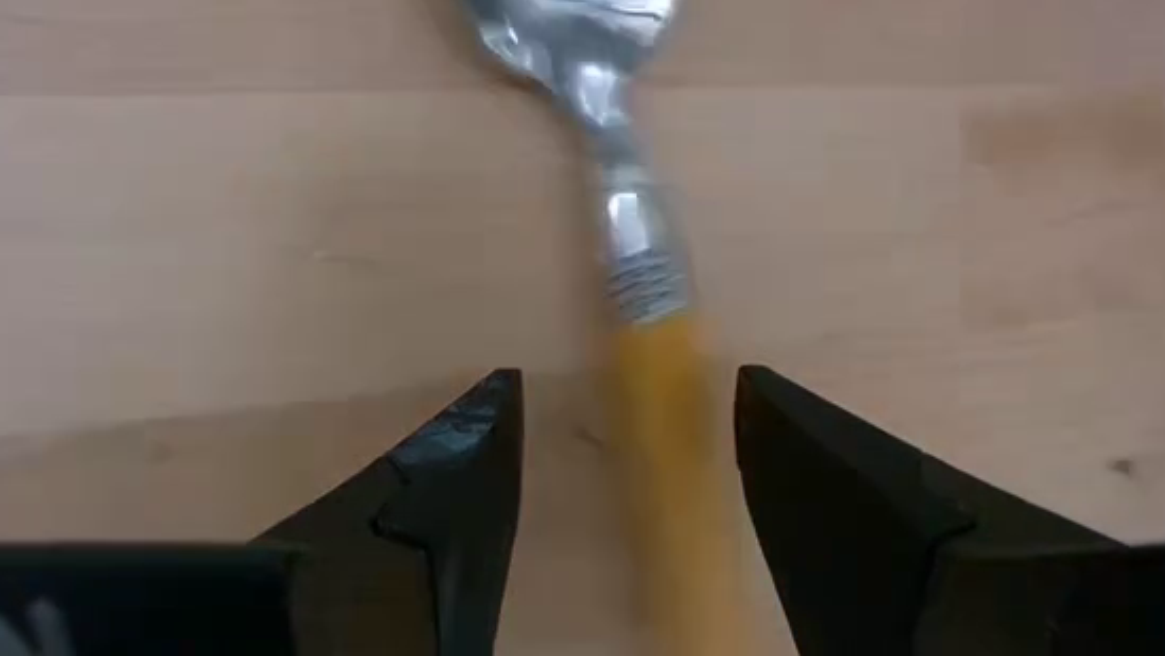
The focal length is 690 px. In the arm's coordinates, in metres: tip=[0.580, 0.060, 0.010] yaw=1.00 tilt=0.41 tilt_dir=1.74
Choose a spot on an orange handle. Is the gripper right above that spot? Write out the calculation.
Orange handle: at (686, 527)
Where the gripper would land: (618, 398)
Offset right in the image: about 0.012 m
Offset up in the image: about -0.022 m
Image right, in the arm's axes = (cos(yaw), sin(yaw)) = (cos(1.00), sin(1.00)) = (0.540, 0.841)
Image up, in the arm's axes = (-sin(yaw), cos(yaw)) = (-0.841, 0.540)
Move = offset right * image right + offset up * image up = 0.012 * (0.540, 0.841) + (-0.022) * (-0.841, 0.540) = (0.025, -0.002) m
New position = tip + move = (0.580, 0.060) + (0.025, -0.002) = (0.605, 0.058) m
Distance to move = sqrt(0.025^2 + (-0.002)^2) = 0.025 m
Lined up (within 0.02 m)? 0.025 >= 0.02, so no
